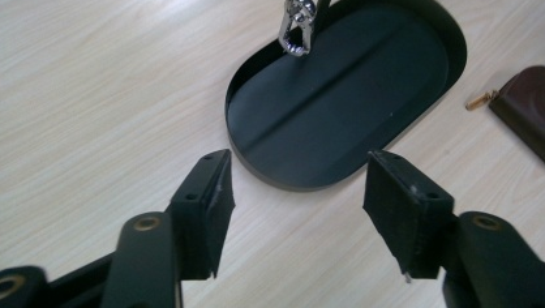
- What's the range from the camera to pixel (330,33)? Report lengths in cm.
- From the viewpoint of this photo, pixel (330,33) is 33.1 centimeters away.
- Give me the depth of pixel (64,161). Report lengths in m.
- The distance from the camera to pixel (64,161) is 0.262 meters.
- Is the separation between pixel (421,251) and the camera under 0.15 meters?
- yes
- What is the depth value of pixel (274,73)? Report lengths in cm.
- The camera sees pixel (274,73) at a depth of 30.8 centimeters.
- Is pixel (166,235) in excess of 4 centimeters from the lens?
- yes
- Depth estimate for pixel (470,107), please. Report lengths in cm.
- Along the camera's viewing axis, pixel (470,107) is 31.9 centimeters out.
